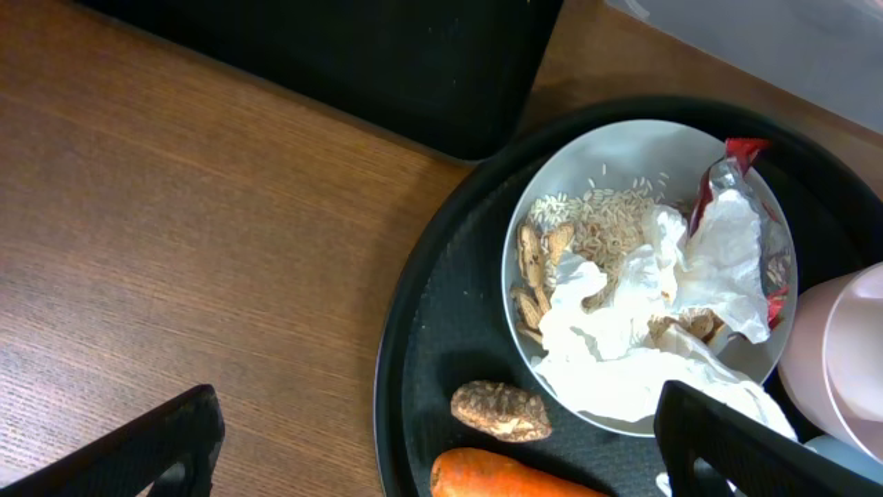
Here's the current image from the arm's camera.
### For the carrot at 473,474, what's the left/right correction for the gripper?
Approximately 18 mm to the right.

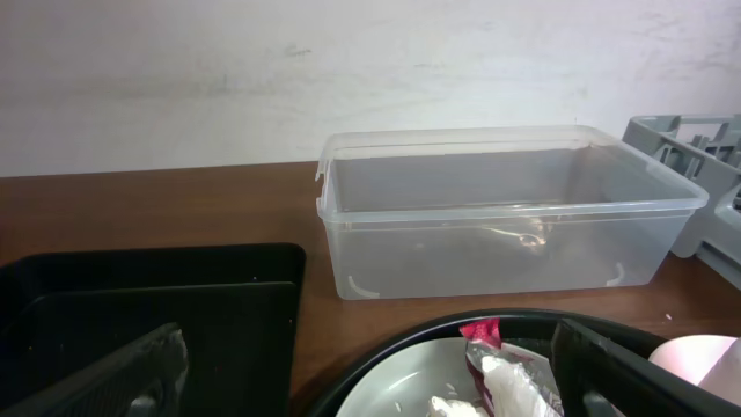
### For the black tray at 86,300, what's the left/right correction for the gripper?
Approximately 265 mm to the left.

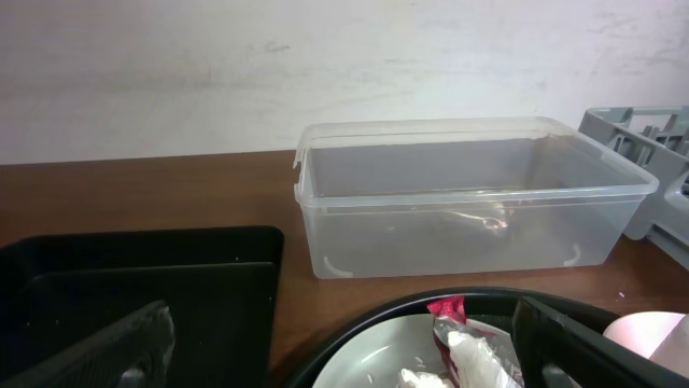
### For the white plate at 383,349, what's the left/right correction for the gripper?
Approximately 29 mm to the right.

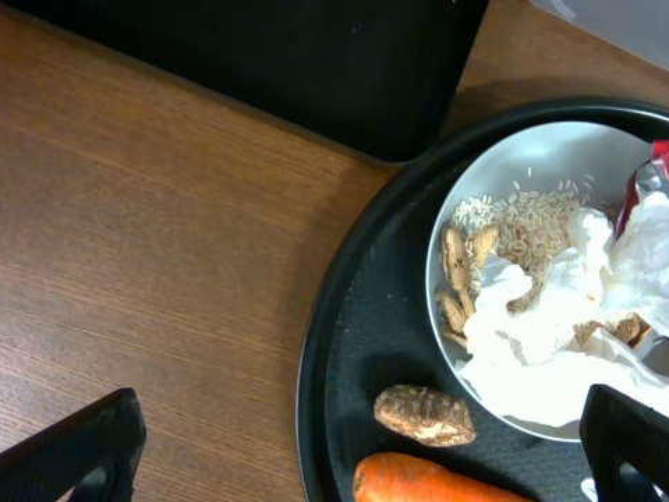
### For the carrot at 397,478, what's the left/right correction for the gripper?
Approximately 18 mm to the right.

